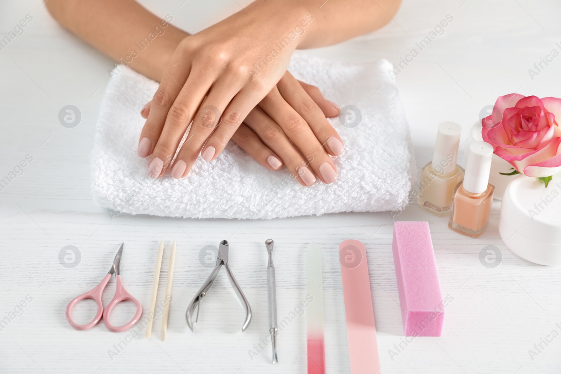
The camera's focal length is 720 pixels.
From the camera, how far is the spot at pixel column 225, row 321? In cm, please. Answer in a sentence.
I'd estimate 51.5 cm.

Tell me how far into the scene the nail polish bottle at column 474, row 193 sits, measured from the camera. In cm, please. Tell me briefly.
Roughly 54.3 cm.

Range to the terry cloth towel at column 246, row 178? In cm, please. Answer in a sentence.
It's 58.6 cm away.

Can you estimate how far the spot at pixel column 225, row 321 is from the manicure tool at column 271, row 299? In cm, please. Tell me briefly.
About 3.6 cm.

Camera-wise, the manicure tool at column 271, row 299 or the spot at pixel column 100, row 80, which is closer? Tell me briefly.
Should be the manicure tool at column 271, row 299.

